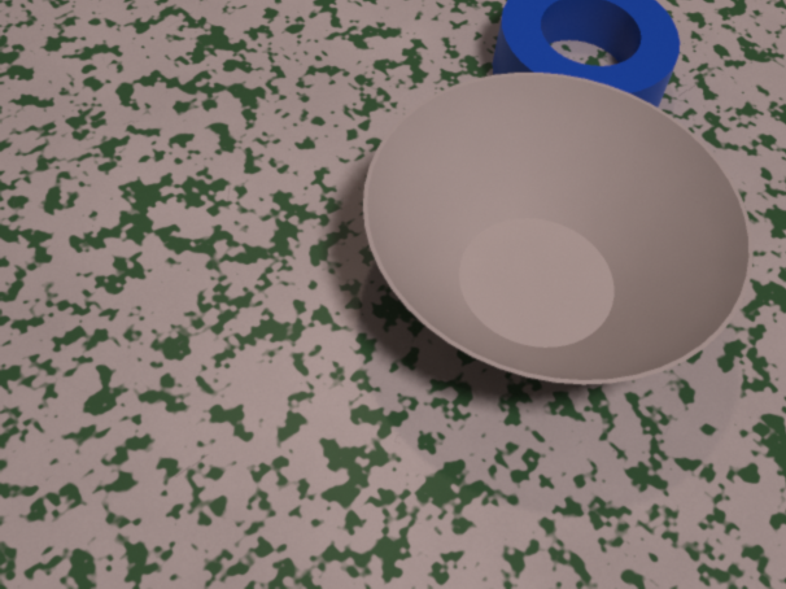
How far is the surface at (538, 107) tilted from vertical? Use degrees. 39°
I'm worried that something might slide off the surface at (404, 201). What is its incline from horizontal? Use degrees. 49°
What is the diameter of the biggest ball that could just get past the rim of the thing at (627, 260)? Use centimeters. 9.8 cm
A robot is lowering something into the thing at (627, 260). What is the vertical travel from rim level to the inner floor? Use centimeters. 3.1 cm
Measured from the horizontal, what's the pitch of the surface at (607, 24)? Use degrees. 90°
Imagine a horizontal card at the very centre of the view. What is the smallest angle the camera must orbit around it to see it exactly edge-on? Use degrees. 56°
